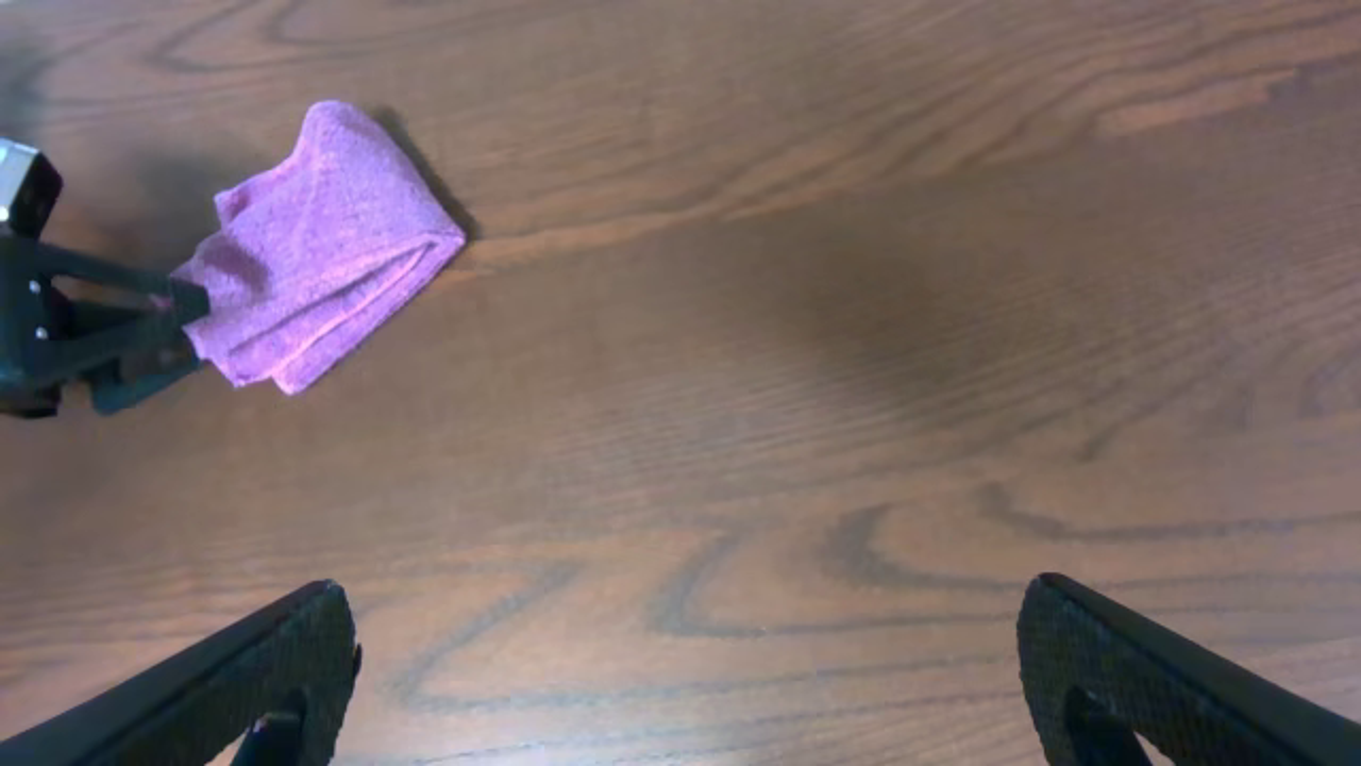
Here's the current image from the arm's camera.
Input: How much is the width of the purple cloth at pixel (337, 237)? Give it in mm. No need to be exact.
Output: Roughly 165 millimetres.
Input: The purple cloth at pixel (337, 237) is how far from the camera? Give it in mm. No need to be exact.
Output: Roughly 397 millimetres.
